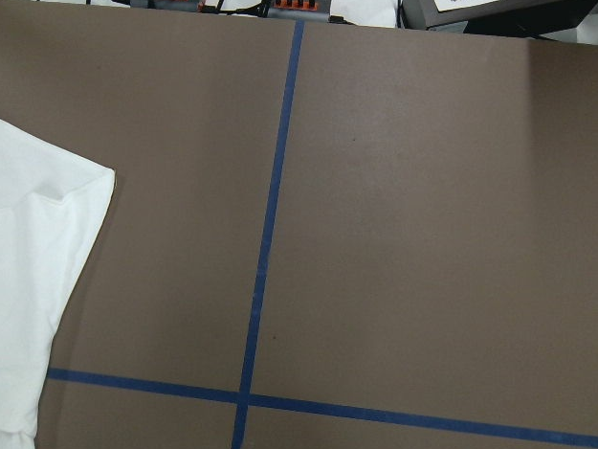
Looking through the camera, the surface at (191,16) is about 50.1cm away.
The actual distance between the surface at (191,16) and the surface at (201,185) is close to 20.1cm.
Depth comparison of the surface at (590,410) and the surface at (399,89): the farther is the surface at (399,89).
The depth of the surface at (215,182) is 45.5cm.
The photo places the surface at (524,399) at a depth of 39.7cm.
